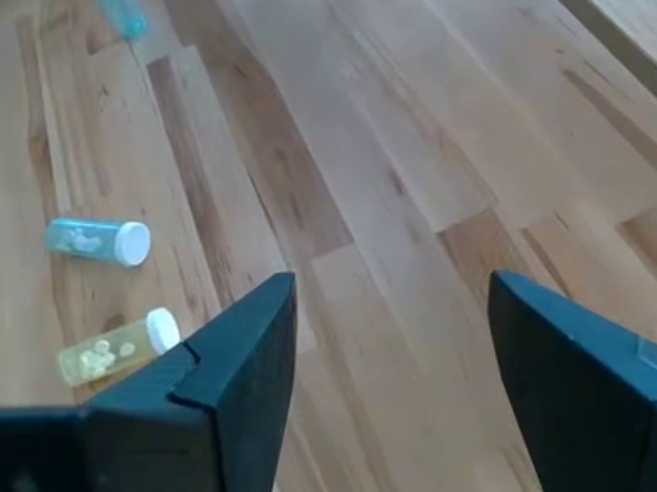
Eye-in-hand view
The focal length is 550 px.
Relative to the bottle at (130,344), the gripper is on the right.
to get centred horizontally in the frame, the cap at (133,235) needs to go right.
For the cap at (133,235) versus the bottle in the camera frame, the vertical direction is up.
